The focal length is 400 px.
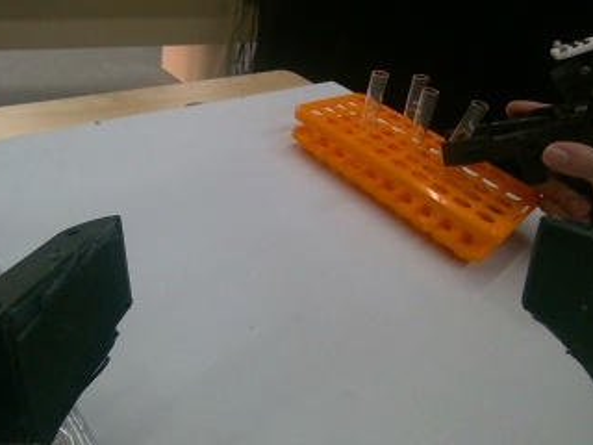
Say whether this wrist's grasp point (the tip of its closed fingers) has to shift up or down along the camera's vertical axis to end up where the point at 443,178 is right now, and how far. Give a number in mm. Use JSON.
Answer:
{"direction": "up", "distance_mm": 43}

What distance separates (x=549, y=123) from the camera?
343mm

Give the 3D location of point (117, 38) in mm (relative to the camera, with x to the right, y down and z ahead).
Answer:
(-684, -705, 1505)

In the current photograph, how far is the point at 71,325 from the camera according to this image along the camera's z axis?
6.7cm

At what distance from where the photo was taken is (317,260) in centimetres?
32.7

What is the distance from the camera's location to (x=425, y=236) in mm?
388

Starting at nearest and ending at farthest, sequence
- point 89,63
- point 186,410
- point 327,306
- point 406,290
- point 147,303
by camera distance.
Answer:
1. point 186,410
2. point 147,303
3. point 327,306
4. point 406,290
5. point 89,63

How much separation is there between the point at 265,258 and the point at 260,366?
93 mm

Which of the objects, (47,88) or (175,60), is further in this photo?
(175,60)

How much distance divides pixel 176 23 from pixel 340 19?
2.307 feet

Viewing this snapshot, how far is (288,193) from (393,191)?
0.103 meters

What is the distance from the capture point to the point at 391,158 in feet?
1.285

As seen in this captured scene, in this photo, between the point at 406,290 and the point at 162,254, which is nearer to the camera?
the point at 162,254

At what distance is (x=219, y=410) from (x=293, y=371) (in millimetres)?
51

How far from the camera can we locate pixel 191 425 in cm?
20.6

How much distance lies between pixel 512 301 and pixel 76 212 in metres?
0.360

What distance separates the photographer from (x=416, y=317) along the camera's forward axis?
304mm

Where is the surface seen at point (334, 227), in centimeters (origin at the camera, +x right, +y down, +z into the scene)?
(3.4, 0.4, 36.6)

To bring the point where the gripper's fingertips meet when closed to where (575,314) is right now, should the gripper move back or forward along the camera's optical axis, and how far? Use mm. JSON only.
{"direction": "back", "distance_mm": 30}

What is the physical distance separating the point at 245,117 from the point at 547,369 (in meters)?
0.394

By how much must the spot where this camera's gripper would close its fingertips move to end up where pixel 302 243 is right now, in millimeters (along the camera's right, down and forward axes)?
(-1, 16, 227)

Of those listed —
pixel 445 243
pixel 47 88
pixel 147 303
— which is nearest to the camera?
pixel 147 303

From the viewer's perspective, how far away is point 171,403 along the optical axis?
0.212 meters

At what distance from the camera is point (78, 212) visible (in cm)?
30.5

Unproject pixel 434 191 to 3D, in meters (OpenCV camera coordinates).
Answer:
(0.122, -0.027, 0.359)

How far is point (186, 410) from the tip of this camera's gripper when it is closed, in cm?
15.4

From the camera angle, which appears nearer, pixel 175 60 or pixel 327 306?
pixel 327 306
